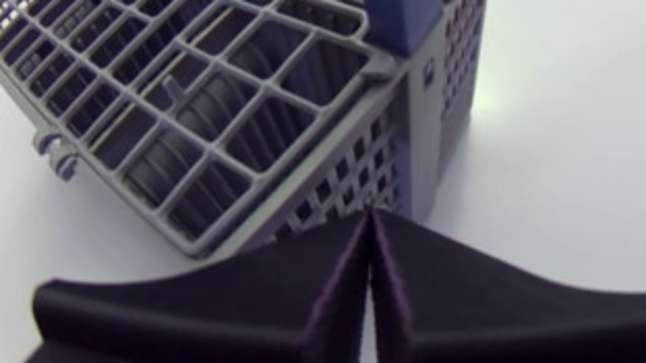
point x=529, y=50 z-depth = 24.6 cm
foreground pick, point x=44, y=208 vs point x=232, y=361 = point x=232, y=361
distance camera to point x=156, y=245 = 22.9 cm
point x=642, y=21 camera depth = 24.1 cm
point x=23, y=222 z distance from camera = 25.0 cm
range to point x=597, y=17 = 24.8 cm
